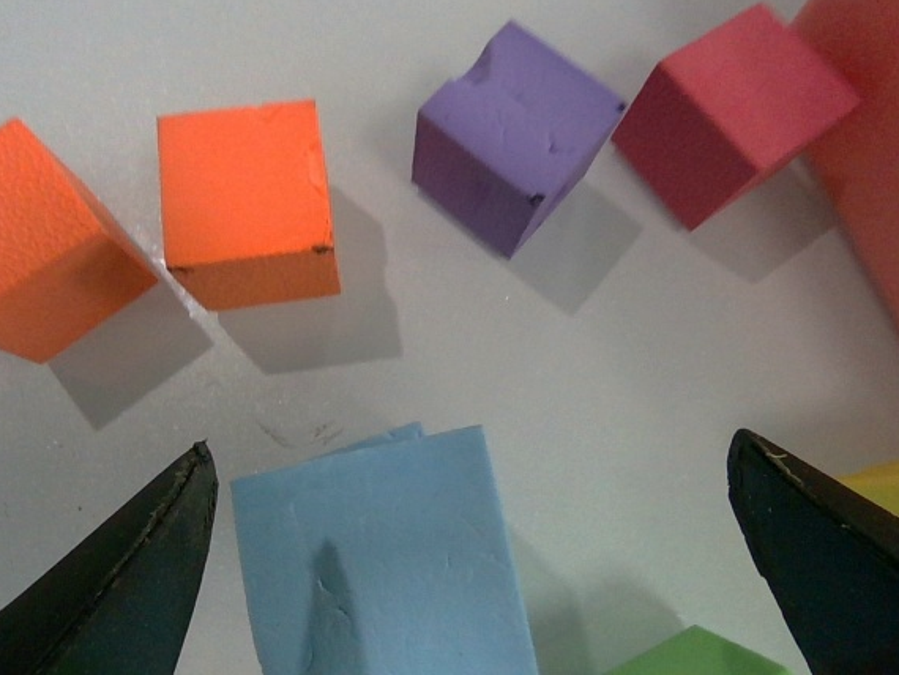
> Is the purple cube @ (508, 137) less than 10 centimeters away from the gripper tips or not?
No
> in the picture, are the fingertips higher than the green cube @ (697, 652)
Yes
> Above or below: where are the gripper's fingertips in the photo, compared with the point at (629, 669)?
Above
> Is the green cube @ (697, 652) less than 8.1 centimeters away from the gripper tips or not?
No
